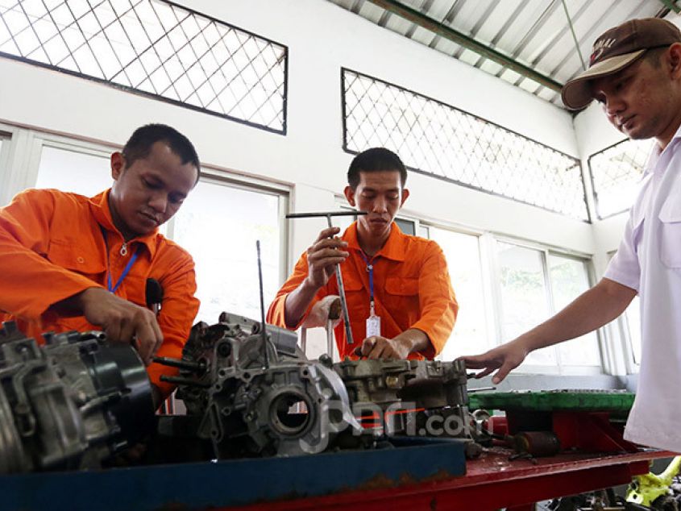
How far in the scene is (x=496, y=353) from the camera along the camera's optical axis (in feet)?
4.16

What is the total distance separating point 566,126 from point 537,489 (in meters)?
6.16

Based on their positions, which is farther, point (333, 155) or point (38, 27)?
point (333, 155)

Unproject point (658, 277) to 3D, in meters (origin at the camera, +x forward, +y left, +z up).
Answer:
(0.92, -0.67, -0.05)

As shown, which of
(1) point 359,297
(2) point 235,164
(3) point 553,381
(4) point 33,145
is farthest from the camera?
(3) point 553,381

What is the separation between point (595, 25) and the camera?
5.00 m

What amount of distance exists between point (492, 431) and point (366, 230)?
0.85 metres

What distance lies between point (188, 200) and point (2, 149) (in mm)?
1028

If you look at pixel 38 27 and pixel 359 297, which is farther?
pixel 38 27

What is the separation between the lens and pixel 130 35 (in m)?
3.39

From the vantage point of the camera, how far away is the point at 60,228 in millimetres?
1276

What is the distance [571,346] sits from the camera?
513 cm

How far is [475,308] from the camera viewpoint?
4473mm

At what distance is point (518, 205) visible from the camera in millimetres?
5070

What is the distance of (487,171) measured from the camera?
196 inches

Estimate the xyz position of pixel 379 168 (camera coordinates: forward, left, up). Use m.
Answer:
(1.69, -0.15, 0.32)

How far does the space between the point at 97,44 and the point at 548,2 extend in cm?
428

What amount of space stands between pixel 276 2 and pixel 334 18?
596 millimetres

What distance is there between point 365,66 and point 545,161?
2724 mm

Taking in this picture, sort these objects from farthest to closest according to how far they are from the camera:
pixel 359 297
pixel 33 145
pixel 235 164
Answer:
pixel 235 164, pixel 33 145, pixel 359 297

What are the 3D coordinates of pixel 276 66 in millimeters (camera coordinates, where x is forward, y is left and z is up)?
(3915, 525, 1591)

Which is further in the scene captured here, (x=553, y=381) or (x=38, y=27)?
(x=553, y=381)

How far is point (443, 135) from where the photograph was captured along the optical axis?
475 centimetres
